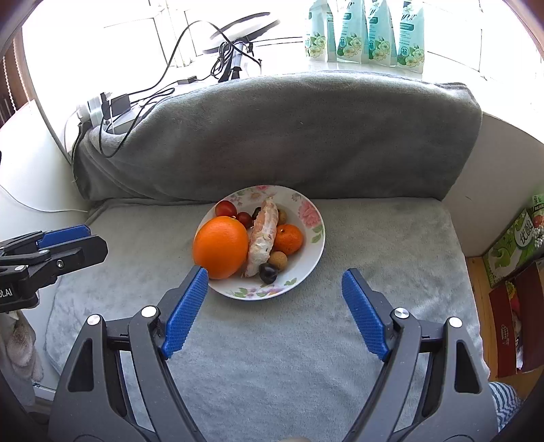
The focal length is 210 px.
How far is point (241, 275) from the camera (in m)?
0.259
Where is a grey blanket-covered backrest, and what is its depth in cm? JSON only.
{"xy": [289, 135], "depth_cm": 25.1}
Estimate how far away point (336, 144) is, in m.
0.250
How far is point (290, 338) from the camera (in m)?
0.206
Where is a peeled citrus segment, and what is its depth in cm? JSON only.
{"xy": [263, 238], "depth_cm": 24.3}
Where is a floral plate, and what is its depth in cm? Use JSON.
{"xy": [311, 217], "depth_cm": 27.8}
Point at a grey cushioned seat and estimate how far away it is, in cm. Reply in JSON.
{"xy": [306, 340], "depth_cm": 20.2}
